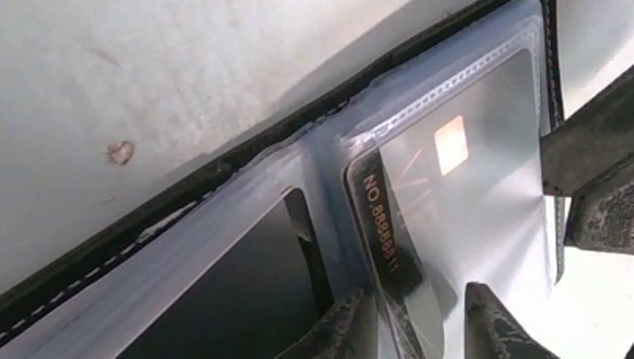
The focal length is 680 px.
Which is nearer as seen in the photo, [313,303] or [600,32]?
[313,303]

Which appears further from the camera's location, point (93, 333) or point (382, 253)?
point (382, 253)

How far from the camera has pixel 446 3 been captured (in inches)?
5.88

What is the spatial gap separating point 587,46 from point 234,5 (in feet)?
0.432

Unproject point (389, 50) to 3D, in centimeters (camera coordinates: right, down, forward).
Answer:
(1.6, -2.6, 14.0)

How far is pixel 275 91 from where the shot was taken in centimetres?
12.3

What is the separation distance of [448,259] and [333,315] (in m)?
0.042

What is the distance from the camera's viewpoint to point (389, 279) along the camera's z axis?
139 millimetres

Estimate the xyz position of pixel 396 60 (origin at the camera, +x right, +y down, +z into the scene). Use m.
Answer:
(0.017, -0.025, 0.142)

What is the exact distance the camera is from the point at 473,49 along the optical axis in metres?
0.145

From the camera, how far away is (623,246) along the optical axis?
0.456 feet

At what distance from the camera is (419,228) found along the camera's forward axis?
0.143m

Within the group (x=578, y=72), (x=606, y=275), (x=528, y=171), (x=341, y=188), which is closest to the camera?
(x=341, y=188)

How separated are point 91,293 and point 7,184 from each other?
20 millimetres

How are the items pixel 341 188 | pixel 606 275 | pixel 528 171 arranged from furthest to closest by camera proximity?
1. pixel 606 275
2. pixel 528 171
3. pixel 341 188

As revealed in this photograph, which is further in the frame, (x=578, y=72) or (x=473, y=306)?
(x=578, y=72)

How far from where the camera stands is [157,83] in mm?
107

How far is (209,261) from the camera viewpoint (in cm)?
11.4

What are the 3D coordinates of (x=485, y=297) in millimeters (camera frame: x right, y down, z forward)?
(33, 23, 128)

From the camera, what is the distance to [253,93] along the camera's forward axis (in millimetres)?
120

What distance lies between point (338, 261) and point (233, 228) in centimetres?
2.8

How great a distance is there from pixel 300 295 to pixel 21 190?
5.3cm
